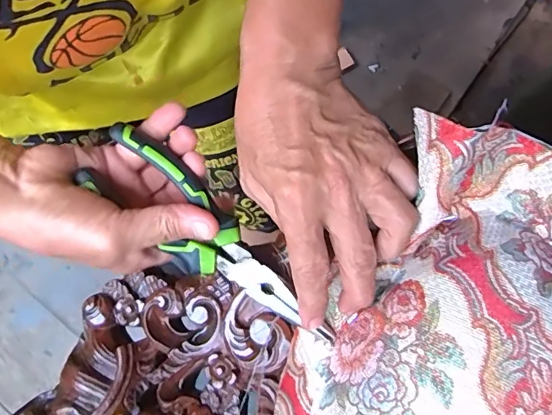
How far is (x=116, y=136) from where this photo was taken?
296 mm

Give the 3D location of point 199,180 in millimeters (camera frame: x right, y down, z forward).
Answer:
(-50, -17, 305)

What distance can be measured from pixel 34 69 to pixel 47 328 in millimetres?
946

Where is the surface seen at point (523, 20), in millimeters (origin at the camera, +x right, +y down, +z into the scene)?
(672, -509, 1265)

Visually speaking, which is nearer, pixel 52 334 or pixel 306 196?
pixel 306 196

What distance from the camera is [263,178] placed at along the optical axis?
0.271 meters

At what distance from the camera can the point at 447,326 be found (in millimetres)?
249

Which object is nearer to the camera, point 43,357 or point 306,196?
point 306,196

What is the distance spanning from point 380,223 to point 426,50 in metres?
1.157

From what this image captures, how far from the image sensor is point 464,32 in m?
1.266

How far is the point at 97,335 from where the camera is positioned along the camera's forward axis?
35.3 centimetres

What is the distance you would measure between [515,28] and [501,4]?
78 mm

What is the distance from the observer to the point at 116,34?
28.6 centimetres

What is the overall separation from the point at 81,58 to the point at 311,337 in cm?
23.0

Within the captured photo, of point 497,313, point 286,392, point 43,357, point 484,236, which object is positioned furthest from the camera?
point 43,357

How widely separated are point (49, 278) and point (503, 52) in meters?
1.272

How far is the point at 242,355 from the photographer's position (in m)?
0.323

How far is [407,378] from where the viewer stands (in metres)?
0.252

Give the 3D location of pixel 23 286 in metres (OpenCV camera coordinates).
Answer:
(-0.590, 0.185, 1.087)

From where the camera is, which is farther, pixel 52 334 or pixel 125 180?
pixel 52 334

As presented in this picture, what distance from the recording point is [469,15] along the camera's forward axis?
127.5cm

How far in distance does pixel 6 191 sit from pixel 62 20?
103 mm

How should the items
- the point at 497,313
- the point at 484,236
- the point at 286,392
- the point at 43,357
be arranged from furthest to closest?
1. the point at 43,357
2. the point at 286,392
3. the point at 484,236
4. the point at 497,313
